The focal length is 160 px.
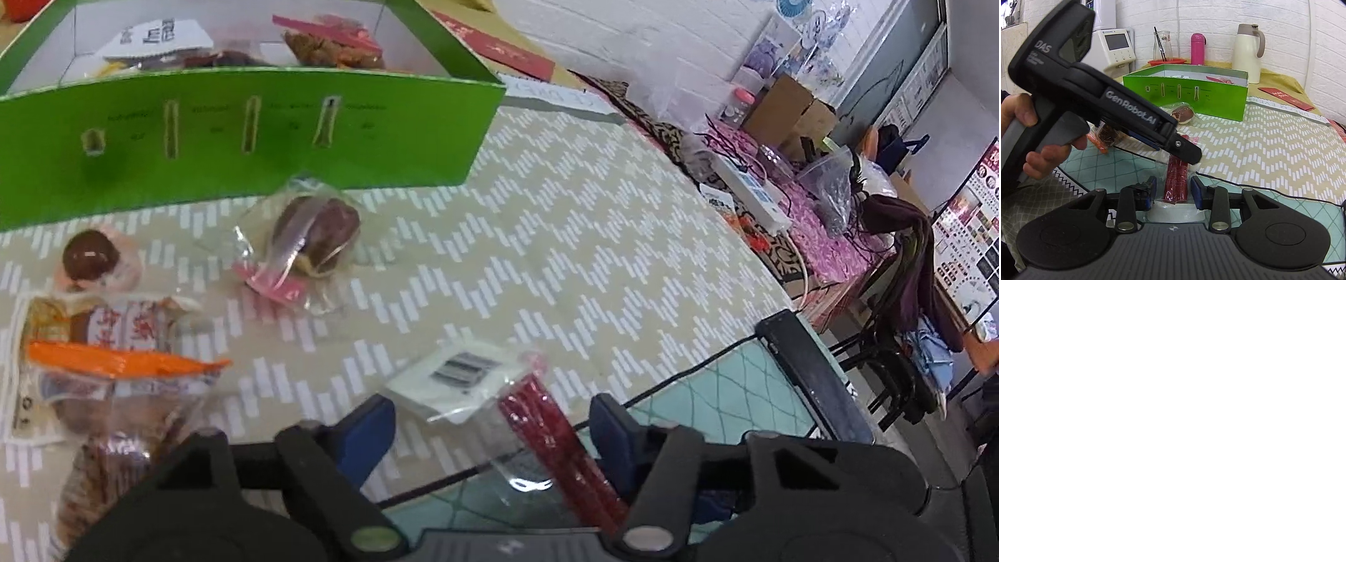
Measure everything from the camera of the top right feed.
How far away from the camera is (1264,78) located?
2.026ft

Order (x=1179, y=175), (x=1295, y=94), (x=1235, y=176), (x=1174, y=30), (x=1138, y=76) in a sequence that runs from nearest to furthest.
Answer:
(x=1179, y=175), (x=1235, y=176), (x=1138, y=76), (x=1295, y=94), (x=1174, y=30)

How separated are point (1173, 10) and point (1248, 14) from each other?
1.233 ft

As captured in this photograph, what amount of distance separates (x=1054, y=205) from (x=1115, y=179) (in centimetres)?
8.4

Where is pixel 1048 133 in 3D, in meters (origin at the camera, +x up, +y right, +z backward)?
(0.005, -0.099, -0.099)

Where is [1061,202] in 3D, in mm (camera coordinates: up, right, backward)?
(-71, -128, -140)

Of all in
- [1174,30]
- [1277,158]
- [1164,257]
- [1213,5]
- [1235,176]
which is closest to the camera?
[1164,257]

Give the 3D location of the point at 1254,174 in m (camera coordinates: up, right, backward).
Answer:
(-0.041, 0.098, -0.175)

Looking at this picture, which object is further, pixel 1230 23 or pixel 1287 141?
pixel 1230 23

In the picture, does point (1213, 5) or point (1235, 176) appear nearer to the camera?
point (1235, 176)

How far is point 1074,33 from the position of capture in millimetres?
89

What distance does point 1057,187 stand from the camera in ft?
0.52

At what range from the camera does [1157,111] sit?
95mm

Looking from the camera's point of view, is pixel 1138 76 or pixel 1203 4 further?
pixel 1203 4

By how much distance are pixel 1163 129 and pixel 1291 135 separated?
270 mm

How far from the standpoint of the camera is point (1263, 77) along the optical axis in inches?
24.36

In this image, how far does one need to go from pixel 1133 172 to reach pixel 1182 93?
189 mm

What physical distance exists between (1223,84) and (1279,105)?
227 mm

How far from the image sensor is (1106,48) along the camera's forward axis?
26.41 inches

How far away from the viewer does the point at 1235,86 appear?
254 millimetres

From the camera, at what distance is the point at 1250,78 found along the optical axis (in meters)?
0.57

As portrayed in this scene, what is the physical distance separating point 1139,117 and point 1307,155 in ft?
0.85

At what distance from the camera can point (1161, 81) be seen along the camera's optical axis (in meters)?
0.31
